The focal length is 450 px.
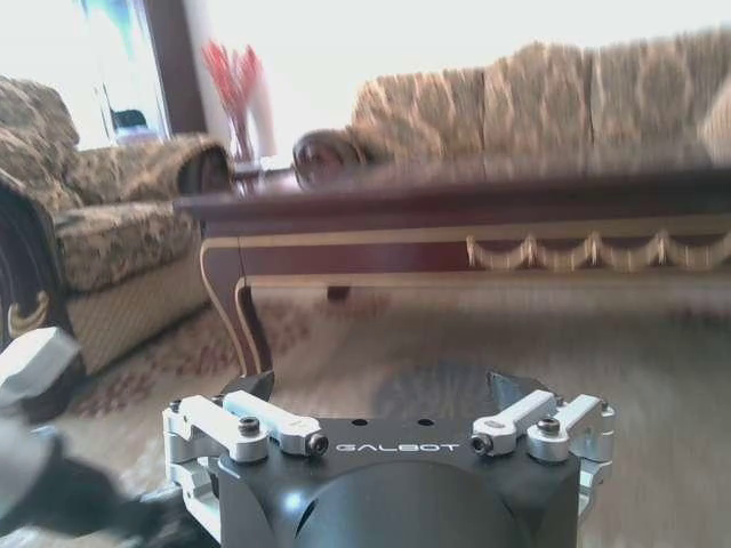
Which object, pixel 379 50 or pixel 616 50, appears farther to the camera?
pixel 379 50

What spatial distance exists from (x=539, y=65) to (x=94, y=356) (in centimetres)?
236.8

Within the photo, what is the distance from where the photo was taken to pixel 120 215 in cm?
132.7

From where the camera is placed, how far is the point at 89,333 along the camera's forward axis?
1.22 m

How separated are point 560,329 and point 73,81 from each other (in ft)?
10.69

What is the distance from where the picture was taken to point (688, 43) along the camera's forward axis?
208.1 centimetres

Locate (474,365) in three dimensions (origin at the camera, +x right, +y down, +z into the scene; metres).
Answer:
(0.302, 0.235, 1.177)

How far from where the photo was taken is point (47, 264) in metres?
1.08

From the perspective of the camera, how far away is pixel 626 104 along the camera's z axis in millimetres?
2170

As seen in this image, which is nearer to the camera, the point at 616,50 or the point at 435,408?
the point at 435,408

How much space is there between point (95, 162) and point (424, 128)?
1416 millimetres

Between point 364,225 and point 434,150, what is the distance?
1.32m

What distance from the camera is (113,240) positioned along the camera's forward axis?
1222 mm

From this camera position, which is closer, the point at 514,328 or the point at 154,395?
the point at 154,395

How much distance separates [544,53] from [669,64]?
57.1 centimetres

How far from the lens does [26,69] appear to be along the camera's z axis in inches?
110.46

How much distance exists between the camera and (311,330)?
1.50 m

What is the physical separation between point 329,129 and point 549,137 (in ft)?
3.76

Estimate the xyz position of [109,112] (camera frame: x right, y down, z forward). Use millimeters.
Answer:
(-1634, -1071, 2890)

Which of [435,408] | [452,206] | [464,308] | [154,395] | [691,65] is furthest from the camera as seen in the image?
[691,65]

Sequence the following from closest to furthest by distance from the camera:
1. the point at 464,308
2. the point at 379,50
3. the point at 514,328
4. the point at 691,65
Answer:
the point at 514,328
the point at 464,308
the point at 691,65
the point at 379,50

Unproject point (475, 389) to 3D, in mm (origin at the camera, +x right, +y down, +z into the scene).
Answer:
(276, 271, 1067)

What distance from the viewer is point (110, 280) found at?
1233mm
